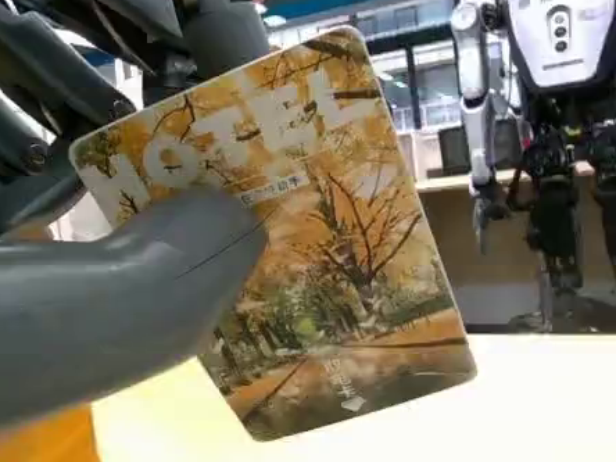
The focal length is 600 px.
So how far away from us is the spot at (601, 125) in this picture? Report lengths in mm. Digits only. 1594
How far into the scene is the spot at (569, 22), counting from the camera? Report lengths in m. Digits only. 1.526
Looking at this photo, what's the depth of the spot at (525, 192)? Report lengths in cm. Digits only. 175.6
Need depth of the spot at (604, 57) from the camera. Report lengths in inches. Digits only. 59.8
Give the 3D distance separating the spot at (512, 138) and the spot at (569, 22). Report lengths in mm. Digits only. 375
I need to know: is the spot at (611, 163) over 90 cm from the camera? yes
